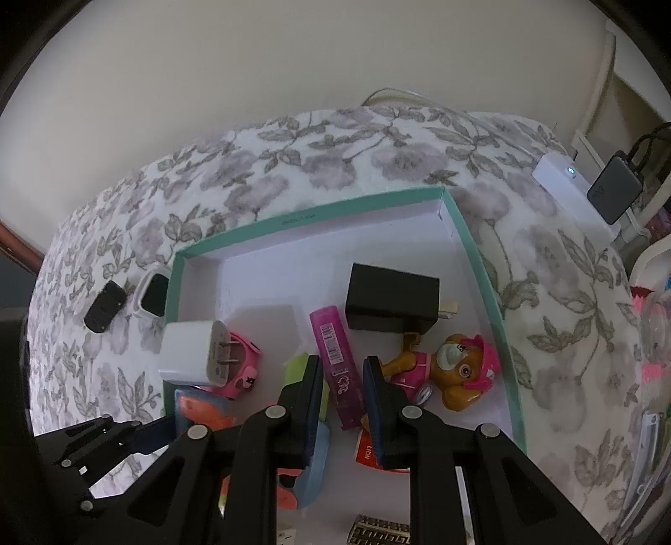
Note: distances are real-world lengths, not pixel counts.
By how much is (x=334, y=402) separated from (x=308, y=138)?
277mm

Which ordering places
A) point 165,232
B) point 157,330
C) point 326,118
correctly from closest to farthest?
point 157,330 → point 165,232 → point 326,118

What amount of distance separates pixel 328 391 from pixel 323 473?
0.056m

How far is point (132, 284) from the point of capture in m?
0.231

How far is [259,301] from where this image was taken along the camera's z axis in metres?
0.192

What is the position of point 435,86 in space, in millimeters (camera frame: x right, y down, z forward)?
(133, -290, 253)

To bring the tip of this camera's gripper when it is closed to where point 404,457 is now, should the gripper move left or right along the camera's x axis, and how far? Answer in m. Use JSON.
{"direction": "right", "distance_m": 0.018}

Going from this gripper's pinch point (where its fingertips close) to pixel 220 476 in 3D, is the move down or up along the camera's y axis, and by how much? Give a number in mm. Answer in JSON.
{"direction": "down", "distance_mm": 21}

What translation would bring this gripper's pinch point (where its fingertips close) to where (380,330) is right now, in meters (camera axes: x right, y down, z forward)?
(0.024, -0.014, 0.032)

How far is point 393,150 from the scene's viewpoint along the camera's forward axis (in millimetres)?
234

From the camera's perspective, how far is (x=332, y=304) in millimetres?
182

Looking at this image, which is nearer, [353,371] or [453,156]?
[353,371]

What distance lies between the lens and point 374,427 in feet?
0.262

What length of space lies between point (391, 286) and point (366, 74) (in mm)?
314

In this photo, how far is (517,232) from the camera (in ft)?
0.596

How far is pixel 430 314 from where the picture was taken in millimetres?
132

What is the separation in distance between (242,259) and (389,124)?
22.8cm

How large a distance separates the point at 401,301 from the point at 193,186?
292 mm

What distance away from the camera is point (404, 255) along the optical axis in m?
0.187

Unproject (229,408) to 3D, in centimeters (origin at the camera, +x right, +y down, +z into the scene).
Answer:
(-6.9, 7.0, 13.9)

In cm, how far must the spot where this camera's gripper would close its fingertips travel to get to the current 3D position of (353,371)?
2.6

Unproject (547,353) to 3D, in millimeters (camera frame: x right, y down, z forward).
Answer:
(156, 43, 144)

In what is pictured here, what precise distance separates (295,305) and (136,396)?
19.3cm

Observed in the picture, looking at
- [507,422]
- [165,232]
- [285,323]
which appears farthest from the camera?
[165,232]

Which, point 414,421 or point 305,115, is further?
point 305,115

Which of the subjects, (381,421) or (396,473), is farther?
(396,473)

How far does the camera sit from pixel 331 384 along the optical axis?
0.151 meters
